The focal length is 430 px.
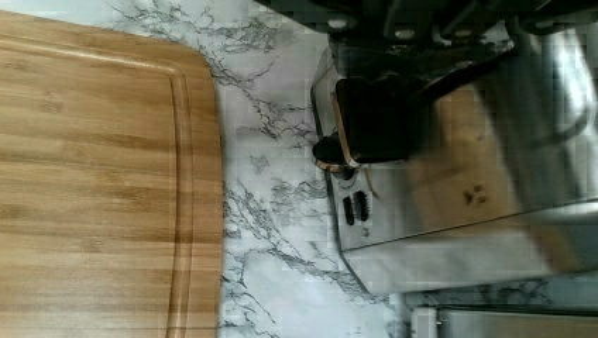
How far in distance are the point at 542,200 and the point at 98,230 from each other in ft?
0.675

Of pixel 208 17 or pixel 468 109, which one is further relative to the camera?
pixel 208 17

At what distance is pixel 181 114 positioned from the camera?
0.261 m

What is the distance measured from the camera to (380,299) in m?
0.287

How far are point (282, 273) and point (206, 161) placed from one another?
8.4 centimetres

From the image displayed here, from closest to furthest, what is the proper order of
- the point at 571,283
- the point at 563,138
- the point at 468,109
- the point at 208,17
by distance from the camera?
the point at 563,138 → the point at 468,109 → the point at 208,17 → the point at 571,283

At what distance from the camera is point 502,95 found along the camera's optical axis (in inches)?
5.81

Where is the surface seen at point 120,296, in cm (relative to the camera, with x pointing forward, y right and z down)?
(22.3, -9.4, 6.8)

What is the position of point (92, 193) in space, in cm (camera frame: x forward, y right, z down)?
(23.2, -11.4, 1.6)

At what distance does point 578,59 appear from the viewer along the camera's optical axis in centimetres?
13.7

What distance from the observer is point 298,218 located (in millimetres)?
285

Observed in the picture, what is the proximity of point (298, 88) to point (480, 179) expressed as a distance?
182 mm

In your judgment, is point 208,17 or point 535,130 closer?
point 535,130

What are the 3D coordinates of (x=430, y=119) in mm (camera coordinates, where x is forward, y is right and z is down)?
(174, 50, -18)

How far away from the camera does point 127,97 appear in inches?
9.95

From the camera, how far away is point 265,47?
314mm

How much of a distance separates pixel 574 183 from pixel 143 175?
0.672ft

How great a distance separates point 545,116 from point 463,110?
0.092ft

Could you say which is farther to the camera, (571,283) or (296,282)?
(571,283)

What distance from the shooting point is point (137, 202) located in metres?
0.238

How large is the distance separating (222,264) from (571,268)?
0.184m

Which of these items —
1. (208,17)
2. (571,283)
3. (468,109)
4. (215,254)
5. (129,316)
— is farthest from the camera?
(571,283)

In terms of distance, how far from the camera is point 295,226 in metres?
0.283
